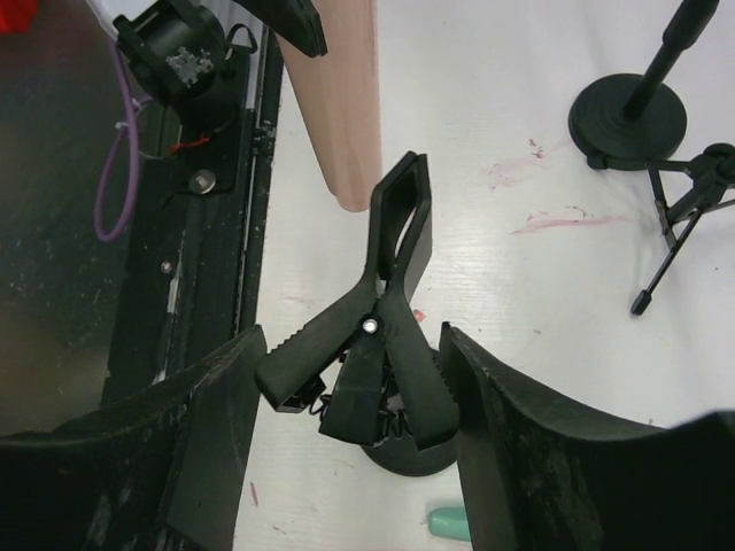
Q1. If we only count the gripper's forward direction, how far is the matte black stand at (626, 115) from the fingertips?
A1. Close to 32.5 cm.

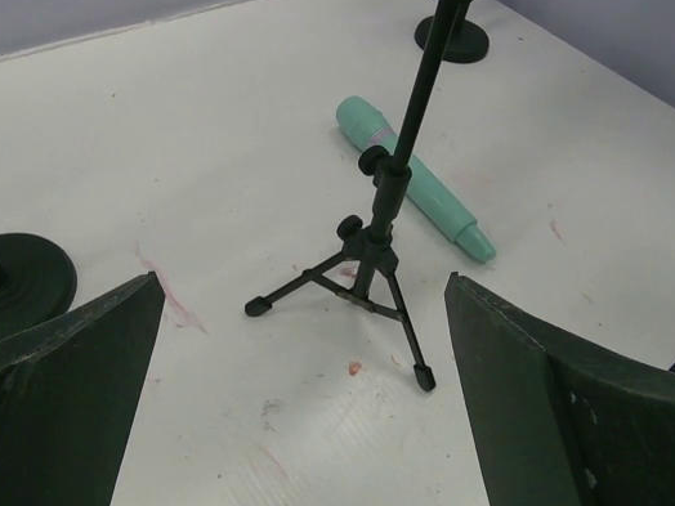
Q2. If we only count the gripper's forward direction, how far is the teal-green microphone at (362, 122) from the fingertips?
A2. Close to 35.2 cm.

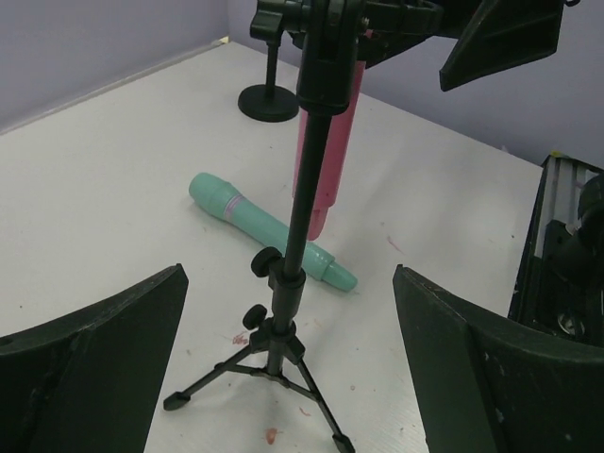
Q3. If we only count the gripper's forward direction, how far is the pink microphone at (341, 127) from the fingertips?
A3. Close to 10.9 cm.

